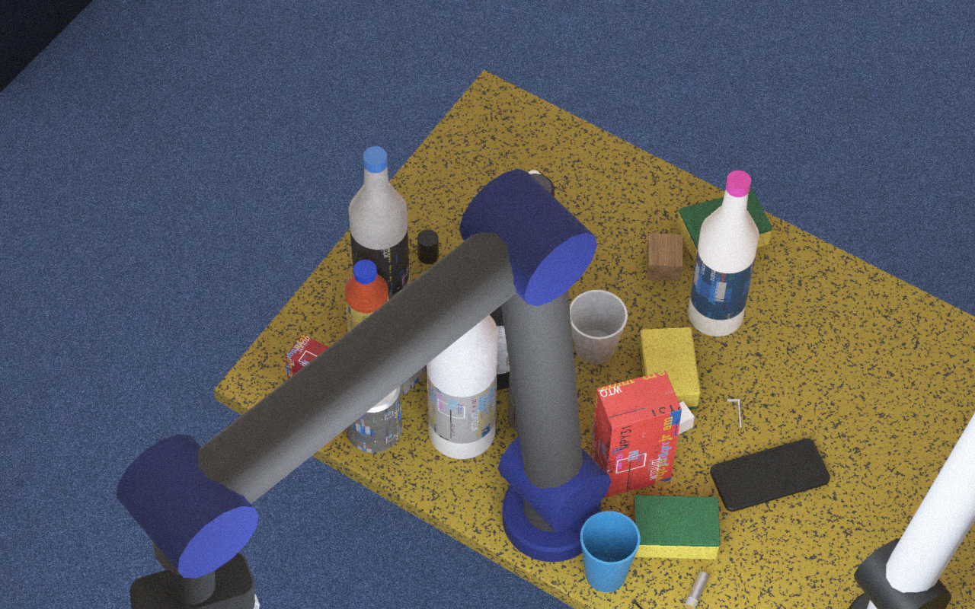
Q1. What is the distance between the sponge seen at [677, 526] and the battery seen at [696, 590], measured point to point?
1) 0.16 metres
2) 0.04 metres
3) 0.08 metres
A1. 3

Q2. The cup seen at [608, 549] is how far from the camera?
1) 1.89 metres
2) 2.76 metres
A2. 2

Q3. How far would I have to move to get from the cup seen at [608, 549] to the bottle seen at [464, 393] in a straight line?
1) 0.47 metres
2) 0.27 metres
A3. 2

